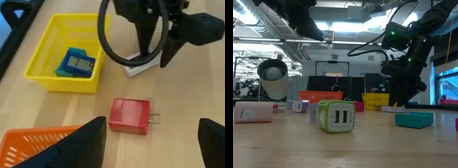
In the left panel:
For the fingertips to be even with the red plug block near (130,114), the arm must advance 19 cm.
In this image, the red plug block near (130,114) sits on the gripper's left.
